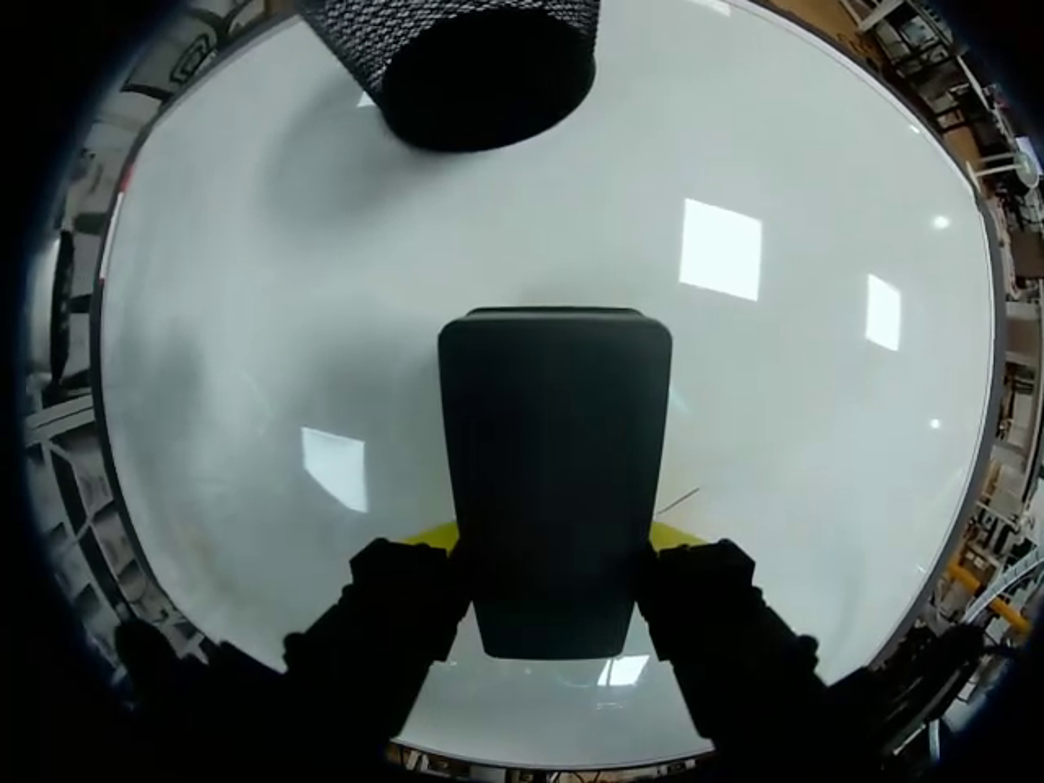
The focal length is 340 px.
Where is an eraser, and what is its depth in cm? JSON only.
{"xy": [555, 473], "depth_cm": 7.6}
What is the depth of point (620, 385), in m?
0.071
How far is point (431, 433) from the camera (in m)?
0.109
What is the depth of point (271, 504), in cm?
11.8
